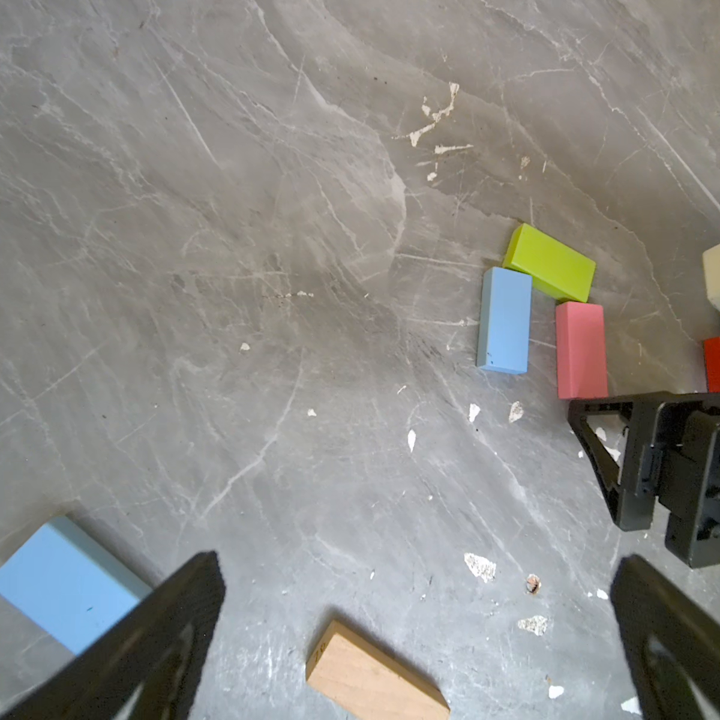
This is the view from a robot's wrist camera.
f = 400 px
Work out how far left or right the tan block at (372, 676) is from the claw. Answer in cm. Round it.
left: 2
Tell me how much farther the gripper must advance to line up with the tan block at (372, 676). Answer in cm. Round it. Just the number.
5
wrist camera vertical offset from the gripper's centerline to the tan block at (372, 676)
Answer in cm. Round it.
down: 14
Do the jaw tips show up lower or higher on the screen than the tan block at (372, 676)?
higher
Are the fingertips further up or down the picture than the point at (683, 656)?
up
